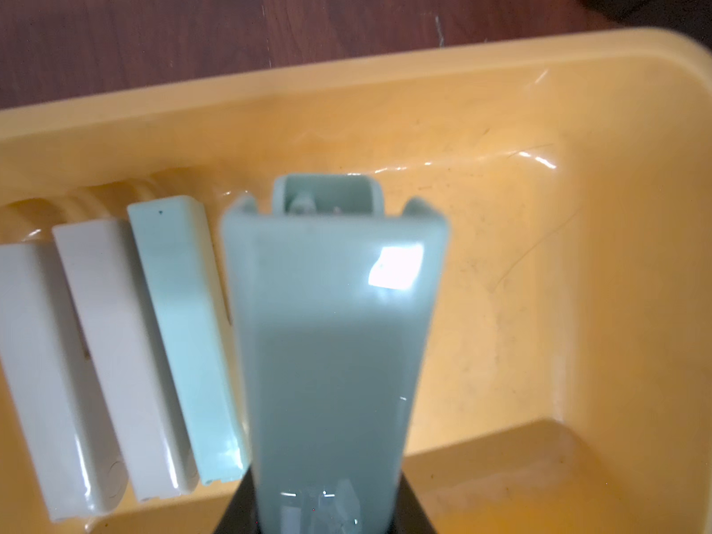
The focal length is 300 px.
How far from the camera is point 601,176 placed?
17.5 centimetres

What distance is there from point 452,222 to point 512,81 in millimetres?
73

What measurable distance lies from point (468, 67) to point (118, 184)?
0.171 metres

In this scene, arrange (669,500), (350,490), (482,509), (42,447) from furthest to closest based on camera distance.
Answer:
1. (482,509)
2. (669,500)
3. (42,447)
4. (350,490)

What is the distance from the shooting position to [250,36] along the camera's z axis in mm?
153

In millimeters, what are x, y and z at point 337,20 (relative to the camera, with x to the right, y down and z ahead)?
(-11, -123, 160)

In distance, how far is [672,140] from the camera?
0.445 ft

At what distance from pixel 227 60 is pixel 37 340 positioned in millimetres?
158

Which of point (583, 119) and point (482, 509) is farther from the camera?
point (482, 509)

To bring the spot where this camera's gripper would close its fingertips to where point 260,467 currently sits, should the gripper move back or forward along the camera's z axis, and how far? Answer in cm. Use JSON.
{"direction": "back", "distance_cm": 4.1}

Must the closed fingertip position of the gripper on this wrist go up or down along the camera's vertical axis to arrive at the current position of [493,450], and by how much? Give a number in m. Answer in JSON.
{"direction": "down", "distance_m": 0.066}

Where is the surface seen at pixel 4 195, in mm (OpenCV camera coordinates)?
(-161, -31, 121)

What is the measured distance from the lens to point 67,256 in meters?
0.122

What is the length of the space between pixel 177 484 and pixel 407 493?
5.86 inches

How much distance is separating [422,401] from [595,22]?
0.227 metres

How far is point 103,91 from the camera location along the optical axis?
143 millimetres

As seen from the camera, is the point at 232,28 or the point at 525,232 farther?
the point at 525,232

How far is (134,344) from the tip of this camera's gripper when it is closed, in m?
0.107

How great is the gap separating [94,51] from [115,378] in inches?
6.13

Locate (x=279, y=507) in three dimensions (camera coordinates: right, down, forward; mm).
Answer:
(-15, 43, 55)

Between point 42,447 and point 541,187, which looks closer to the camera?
point 42,447

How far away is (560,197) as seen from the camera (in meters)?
0.191

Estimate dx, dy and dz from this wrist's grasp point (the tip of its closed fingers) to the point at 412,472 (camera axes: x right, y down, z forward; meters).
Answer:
(0.047, 0.080, 0.113)

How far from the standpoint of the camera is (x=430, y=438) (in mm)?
205

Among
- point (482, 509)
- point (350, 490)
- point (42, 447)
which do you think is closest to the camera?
point (350, 490)

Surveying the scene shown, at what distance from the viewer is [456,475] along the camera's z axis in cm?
21.3

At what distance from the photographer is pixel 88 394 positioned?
144mm
